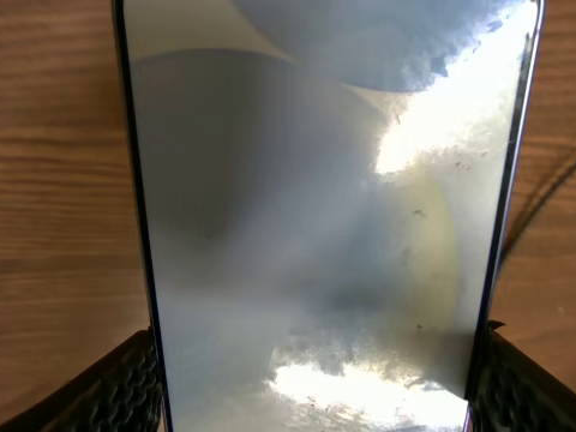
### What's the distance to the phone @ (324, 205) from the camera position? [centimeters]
8.1 cm

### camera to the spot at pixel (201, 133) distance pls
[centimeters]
7.8 cm

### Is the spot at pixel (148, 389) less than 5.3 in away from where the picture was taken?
yes

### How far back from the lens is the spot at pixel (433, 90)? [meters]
0.073 m

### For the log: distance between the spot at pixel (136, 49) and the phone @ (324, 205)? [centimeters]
4.6 cm

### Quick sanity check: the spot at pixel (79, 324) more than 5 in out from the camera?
yes

